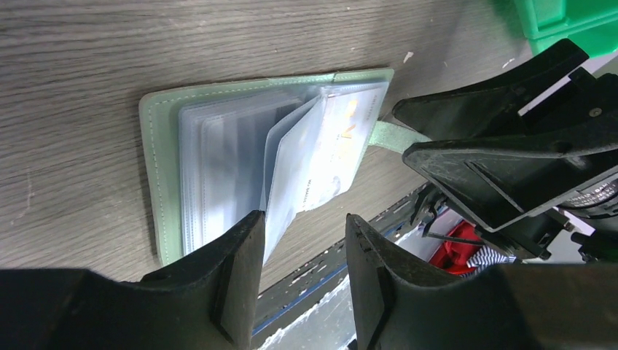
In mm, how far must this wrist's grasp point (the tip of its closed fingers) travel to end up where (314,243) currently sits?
149

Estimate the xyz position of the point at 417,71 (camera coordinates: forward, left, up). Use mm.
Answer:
(237, -82, 80)

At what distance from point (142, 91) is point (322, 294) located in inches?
13.14

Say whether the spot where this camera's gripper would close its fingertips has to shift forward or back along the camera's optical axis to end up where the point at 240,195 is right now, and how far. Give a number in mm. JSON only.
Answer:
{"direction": "forward", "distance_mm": 27}

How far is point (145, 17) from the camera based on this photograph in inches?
3.95

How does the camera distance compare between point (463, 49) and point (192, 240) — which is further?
point (463, 49)

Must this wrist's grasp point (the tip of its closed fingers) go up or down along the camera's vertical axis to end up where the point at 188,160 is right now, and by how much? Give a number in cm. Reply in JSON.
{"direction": "up", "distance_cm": 2.5}

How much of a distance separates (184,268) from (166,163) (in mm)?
73

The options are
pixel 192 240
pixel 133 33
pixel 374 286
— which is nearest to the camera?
pixel 374 286

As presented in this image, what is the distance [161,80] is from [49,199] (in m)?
0.059

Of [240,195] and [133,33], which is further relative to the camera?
[240,195]

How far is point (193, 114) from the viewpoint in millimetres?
131

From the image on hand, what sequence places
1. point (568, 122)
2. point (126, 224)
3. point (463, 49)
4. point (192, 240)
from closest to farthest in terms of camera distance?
1. point (126, 224)
2. point (192, 240)
3. point (568, 122)
4. point (463, 49)

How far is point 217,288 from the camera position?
0.234ft

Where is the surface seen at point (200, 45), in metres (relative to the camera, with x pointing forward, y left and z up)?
(0.118, 0.041, 0.049)

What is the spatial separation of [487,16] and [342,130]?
0.175 metres

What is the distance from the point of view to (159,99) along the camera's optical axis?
0.119 meters

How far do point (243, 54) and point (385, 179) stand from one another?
0.220 m

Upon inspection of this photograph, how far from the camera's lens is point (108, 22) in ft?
0.311

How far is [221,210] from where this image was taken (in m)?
0.173

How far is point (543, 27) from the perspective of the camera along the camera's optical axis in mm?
259

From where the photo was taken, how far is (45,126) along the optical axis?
3.90 inches

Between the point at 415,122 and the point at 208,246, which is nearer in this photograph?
the point at 208,246

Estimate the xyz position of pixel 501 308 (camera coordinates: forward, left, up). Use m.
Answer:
(0.034, -0.021, -0.014)

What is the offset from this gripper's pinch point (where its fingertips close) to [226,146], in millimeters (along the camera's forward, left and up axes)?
(1, 37, 32)

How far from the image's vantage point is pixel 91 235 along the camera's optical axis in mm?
132

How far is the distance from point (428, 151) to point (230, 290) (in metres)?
0.140
